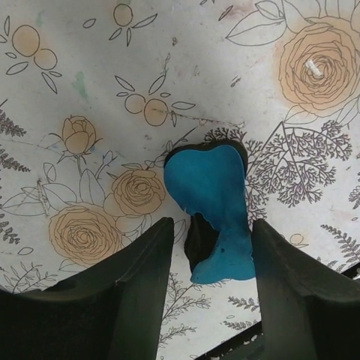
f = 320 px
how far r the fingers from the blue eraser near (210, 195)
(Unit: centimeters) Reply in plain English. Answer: I'd put it at 1.4 centimeters.
